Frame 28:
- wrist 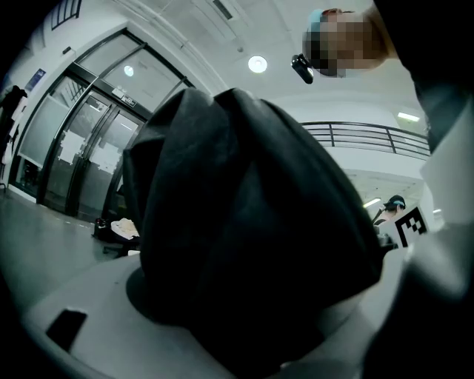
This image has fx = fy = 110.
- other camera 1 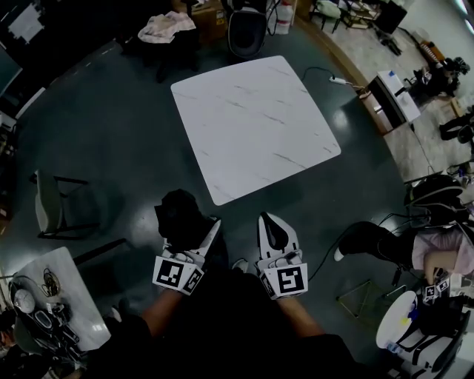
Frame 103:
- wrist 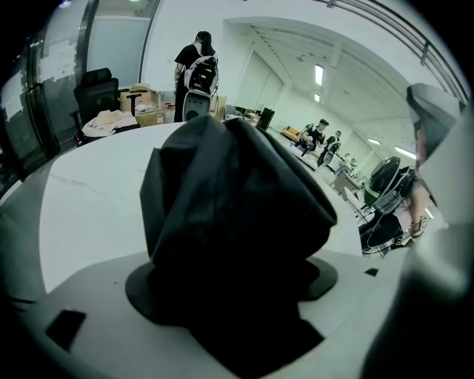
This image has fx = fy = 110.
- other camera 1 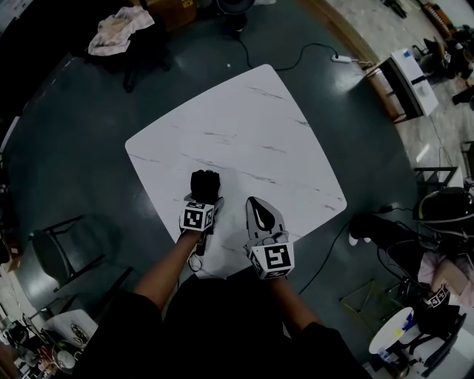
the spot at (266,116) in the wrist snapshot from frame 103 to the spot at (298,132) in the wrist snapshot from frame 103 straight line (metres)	2.08
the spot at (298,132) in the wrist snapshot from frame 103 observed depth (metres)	4.93
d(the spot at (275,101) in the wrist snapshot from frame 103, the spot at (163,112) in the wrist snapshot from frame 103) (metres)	5.58
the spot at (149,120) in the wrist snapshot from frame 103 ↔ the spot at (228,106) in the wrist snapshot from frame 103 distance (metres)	2.19
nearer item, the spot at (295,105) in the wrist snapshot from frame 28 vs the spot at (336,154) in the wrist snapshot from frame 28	spot at (336,154) in the wrist snapshot from frame 28
